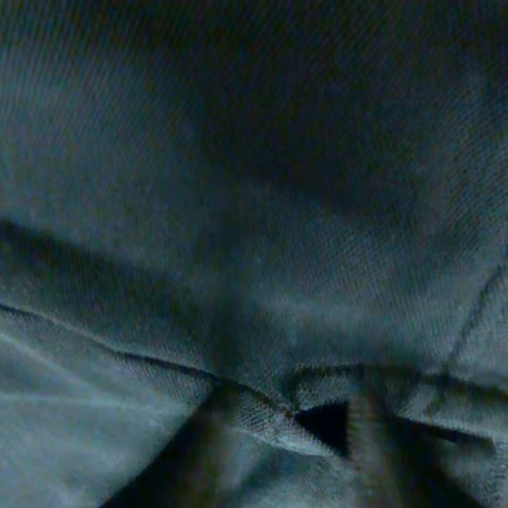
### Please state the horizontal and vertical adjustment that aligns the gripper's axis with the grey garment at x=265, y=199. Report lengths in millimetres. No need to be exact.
left by 5 millimeters and up by 44 millimeters

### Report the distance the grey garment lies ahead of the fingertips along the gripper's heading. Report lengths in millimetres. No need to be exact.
10 millimeters

